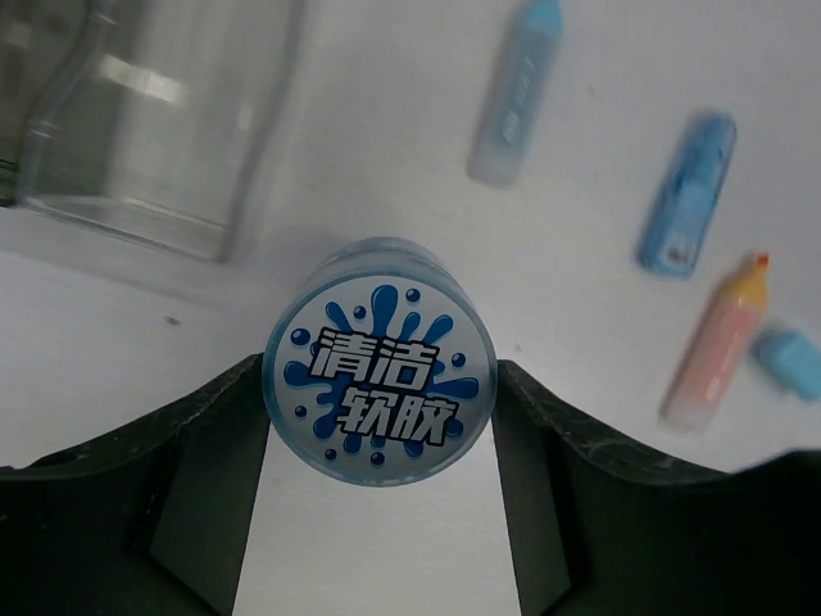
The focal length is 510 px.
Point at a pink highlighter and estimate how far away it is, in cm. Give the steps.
Position in the image: (734, 317)
Endpoints: (680, 427), (764, 254)
Size in pixels = √((764 - 680)² + (427 - 254)²) = 192 px
Real size ≈ 10.4 cm
Distance from the camera = focal length · real size / size in pixels = 510 · 10.4 / 192 = 27.6 cm
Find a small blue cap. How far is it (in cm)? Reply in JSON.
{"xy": [788, 356], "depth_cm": 26.3}
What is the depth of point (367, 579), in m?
0.294
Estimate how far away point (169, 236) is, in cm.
25.5
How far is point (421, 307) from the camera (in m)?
0.130
